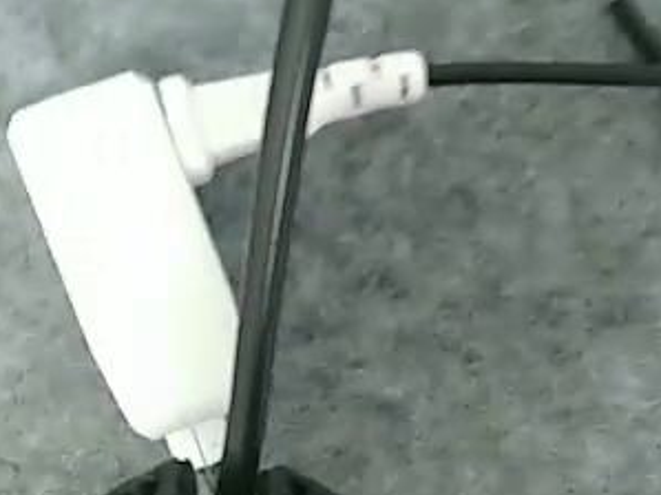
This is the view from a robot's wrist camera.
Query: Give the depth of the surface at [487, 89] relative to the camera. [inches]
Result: Estimated at 6.7 in.
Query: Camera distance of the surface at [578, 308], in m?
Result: Approximately 0.169 m.
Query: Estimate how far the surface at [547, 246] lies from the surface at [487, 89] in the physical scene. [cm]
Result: Straight line: 2.8 cm.
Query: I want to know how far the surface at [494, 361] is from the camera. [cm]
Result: Around 16.8 cm.
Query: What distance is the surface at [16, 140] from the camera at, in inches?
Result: Close to 5.4 in.
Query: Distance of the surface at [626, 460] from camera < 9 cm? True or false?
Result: false
